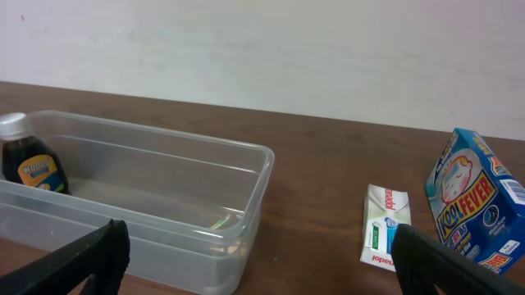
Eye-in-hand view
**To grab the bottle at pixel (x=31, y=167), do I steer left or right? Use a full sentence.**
Relative to my fingers, the bottle at pixel (x=31, y=167) is on my left.

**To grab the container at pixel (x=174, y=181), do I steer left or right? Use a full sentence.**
Relative to my fingers, the container at pixel (x=174, y=181) is on my left.

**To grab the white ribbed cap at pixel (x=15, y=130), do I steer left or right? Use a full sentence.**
Relative to my fingers, the white ribbed cap at pixel (x=15, y=130) is on my left.

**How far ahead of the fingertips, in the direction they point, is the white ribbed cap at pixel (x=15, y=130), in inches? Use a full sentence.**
Moving straight along its axis, the tool tip reaches the level of the white ribbed cap at pixel (x=15, y=130) after 7.4 in.

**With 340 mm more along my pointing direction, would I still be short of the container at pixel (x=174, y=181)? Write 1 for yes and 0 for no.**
0

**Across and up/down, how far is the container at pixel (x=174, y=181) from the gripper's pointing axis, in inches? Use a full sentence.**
In the gripper's frame, pointing the fingers straight at the container at pixel (x=174, y=181) calls for a shift of 4.5 in left and 4.6 in down.

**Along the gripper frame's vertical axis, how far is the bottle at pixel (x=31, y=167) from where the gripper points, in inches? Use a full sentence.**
The up/down offset of the bottle at pixel (x=31, y=167) from the tool axis, in the gripper frame, is 2.9 in down.

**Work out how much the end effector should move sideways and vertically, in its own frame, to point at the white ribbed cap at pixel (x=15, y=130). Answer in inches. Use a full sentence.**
The alignment correction needed for the white ribbed cap at pixel (x=15, y=130) in the end effector's frame is 10.3 in left and 1.2 in down.

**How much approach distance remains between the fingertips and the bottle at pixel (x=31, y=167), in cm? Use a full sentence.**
Measured along the approach axis, the fingertips are short of the bottle at pixel (x=31, y=167) by 18.6 cm.

